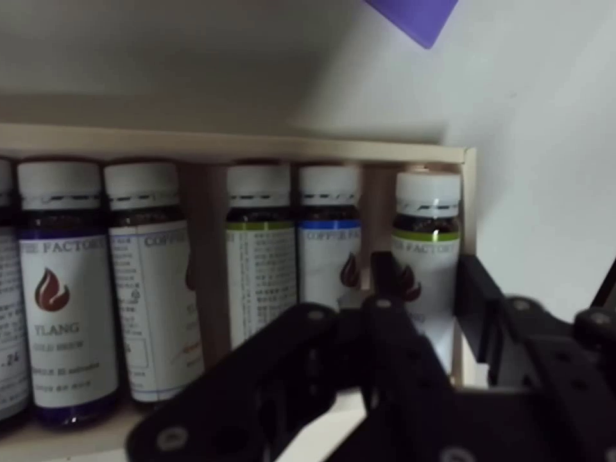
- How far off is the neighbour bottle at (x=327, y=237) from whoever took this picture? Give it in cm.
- Around 16.4 cm.
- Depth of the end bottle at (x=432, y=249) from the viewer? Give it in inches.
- Around 6.3 in.
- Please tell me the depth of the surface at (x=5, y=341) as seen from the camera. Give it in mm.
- Around 143 mm.
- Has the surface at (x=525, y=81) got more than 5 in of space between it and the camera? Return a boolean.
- True
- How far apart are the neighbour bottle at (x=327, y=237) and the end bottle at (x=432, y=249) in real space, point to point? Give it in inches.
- Around 1.4 in.
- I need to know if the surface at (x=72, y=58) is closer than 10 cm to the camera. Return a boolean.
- False
